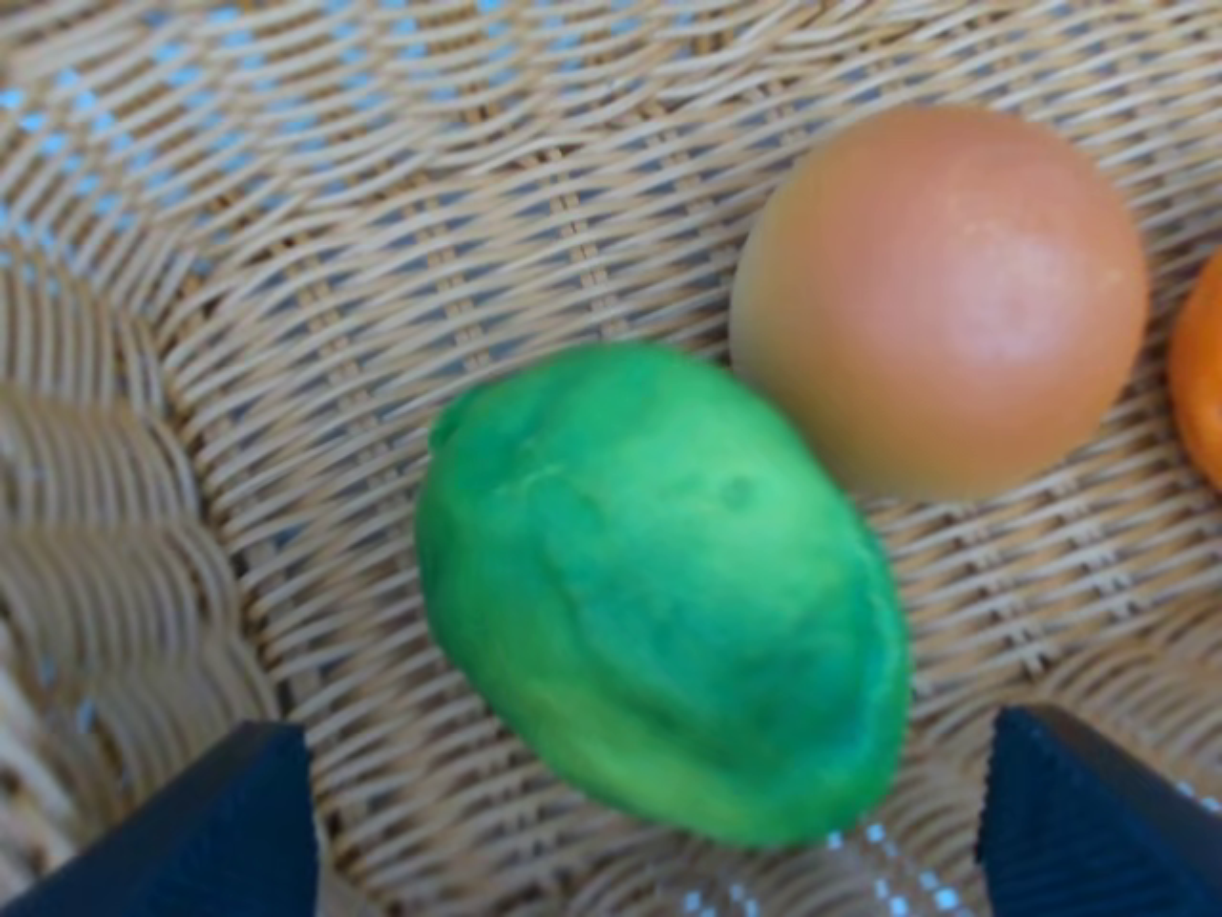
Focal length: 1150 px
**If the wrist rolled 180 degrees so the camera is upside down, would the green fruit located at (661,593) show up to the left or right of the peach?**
right

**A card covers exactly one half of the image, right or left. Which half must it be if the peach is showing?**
left

